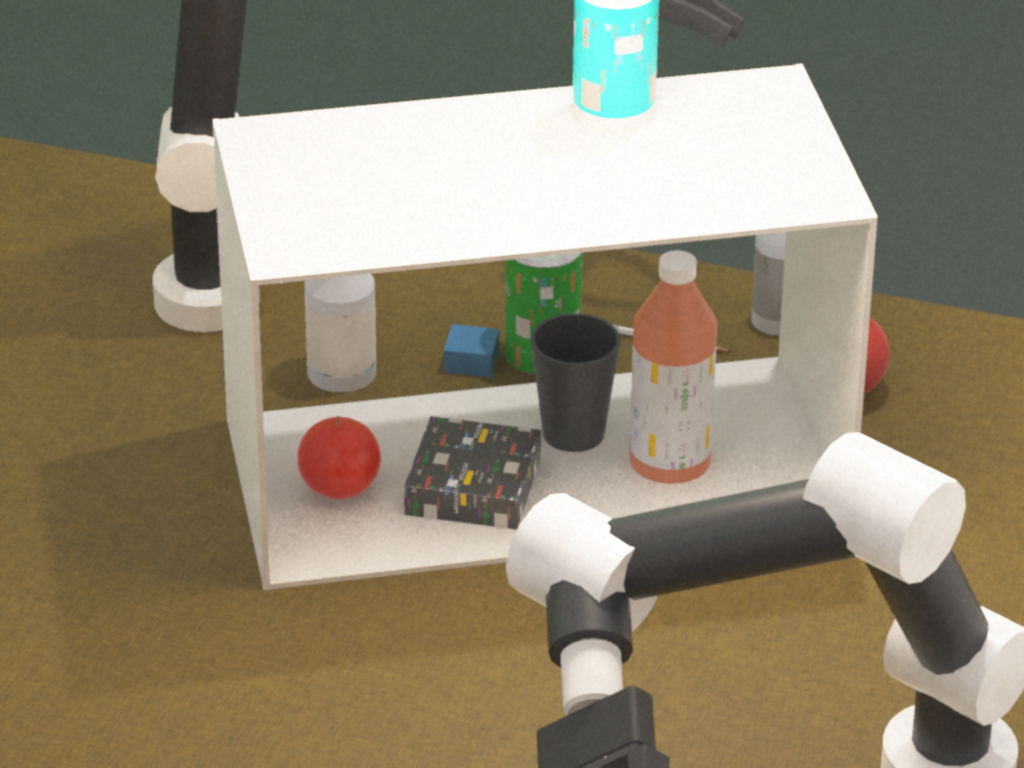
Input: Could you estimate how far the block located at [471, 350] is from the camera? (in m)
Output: approx. 3.21 m
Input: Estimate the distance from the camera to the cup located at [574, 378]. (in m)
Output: approx. 3.07 m
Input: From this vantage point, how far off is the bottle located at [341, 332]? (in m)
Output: approx. 3.17 m
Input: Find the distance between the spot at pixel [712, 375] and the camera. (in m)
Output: approx. 3.05 m
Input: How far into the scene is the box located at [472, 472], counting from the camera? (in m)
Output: approx. 3.05 m
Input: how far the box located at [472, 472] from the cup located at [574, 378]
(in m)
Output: approx. 0.12 m
